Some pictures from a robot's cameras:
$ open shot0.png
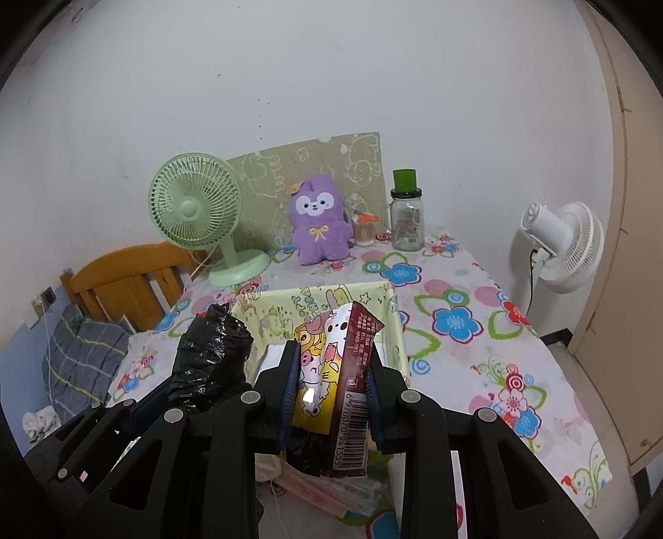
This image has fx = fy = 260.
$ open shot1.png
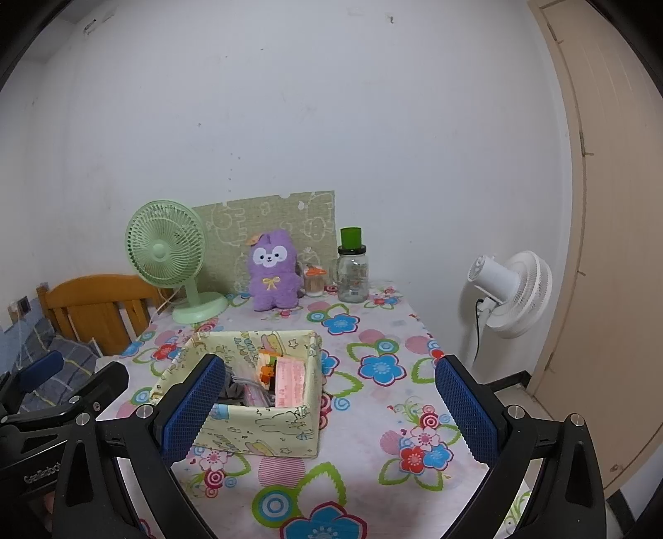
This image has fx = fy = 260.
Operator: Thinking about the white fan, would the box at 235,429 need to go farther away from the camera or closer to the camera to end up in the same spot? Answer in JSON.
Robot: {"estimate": "farther"}
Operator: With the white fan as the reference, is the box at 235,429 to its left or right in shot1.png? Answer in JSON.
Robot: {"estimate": "left"}
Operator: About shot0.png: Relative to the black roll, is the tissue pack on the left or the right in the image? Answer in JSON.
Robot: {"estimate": "right"}
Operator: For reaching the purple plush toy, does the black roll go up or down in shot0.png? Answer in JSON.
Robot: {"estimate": "up"}
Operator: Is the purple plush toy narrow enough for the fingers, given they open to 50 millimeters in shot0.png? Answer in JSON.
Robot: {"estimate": false}
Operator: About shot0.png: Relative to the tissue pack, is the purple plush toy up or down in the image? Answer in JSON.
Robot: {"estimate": "up"}
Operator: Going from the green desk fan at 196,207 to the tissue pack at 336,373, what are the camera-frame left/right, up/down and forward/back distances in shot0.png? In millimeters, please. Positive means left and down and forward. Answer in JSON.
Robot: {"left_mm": -270, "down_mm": 189, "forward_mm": -358}
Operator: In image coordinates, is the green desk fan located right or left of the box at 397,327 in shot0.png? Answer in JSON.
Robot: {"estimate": "left"}
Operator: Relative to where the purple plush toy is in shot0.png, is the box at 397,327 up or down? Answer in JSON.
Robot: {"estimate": "down"}
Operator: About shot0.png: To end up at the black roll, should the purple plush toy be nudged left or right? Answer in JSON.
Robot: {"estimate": "left"}
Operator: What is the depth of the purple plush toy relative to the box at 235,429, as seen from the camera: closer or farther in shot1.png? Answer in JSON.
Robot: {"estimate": "farther"}
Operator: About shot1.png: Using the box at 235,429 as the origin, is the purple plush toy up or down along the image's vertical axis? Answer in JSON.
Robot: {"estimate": "up"}
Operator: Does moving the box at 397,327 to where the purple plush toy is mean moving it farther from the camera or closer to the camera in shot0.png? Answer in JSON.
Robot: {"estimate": "farther"}
